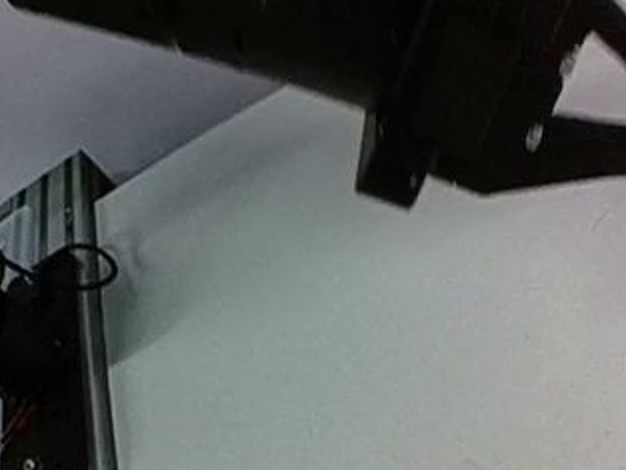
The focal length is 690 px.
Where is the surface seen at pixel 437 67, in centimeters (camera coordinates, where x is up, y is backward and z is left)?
(3.6, -14.3, -2.7)

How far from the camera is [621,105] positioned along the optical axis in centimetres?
39.2

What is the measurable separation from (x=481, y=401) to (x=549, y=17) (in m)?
0.23

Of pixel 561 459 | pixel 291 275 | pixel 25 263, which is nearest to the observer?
pixel 561 459

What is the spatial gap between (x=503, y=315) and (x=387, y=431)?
0.09 m

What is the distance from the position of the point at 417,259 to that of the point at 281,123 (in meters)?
0.18

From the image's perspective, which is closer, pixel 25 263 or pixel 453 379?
pixel 453 379

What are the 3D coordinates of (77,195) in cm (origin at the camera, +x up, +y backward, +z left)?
(3.5, -55.7, 19.8)

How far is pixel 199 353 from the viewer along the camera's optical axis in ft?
1.40

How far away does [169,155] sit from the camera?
585 millimetres

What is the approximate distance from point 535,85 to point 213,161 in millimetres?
398

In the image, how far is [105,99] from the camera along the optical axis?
537mm

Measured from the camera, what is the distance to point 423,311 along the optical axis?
37.6 centimetres

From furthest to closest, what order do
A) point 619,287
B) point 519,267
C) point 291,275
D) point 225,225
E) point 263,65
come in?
point 225,225
point 291,275
point 519,267
point 619,287
point 263,65

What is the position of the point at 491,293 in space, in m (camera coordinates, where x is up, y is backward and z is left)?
(-0.030, -0.364, -0.096)

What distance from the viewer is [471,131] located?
15.3cm

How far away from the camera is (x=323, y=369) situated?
0.38m

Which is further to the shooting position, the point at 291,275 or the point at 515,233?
the point at 291,275

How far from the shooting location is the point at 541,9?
0.14 meters

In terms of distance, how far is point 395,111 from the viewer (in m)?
0.14

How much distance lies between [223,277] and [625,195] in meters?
0.26

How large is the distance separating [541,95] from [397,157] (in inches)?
1.67

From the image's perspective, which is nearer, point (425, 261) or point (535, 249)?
point (535, 249)
